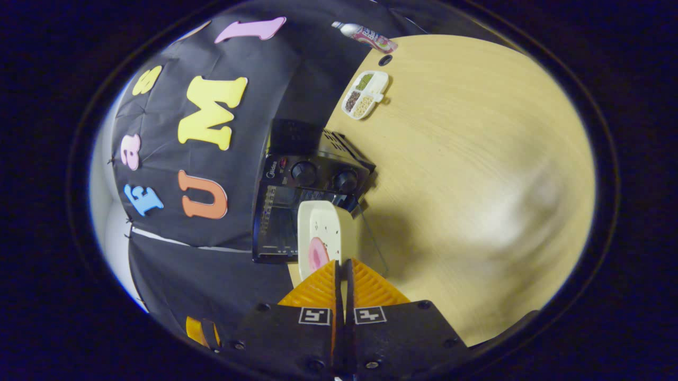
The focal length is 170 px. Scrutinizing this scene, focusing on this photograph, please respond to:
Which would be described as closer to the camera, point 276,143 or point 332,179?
point 276,143

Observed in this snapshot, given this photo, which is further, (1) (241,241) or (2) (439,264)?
(1) (241,241)

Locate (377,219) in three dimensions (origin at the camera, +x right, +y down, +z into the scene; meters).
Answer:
(0.068, 0.053, 0.305)

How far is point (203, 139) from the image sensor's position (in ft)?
1.657

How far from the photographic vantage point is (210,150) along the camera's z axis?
1.778ft

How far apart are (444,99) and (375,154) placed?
0.611ft

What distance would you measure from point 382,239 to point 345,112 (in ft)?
1.240

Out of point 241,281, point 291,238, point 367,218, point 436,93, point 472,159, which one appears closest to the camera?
point 472,159

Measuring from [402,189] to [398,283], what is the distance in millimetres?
177

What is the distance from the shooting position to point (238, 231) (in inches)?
31.71

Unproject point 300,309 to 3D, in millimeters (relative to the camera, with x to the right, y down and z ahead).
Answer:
(-20, 65, 64)

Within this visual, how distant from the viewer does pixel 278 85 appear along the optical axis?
50.7cm

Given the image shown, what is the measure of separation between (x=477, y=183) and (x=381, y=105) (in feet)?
0.912

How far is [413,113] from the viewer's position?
246mm

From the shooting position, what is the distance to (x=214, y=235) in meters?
0.759

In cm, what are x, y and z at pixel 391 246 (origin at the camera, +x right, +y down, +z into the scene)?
(8.5, 10.0, 26.5)

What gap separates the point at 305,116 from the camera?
0.614 metres

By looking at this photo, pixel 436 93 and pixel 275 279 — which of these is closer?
pixel 436 93

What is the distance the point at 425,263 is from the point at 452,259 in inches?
1.76

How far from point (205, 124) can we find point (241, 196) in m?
0.419

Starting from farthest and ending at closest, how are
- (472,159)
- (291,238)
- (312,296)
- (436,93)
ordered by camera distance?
(291,238) > (436,93) > (472,159) > (312,296)

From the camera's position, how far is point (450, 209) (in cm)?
18.4

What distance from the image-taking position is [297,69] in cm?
46.6
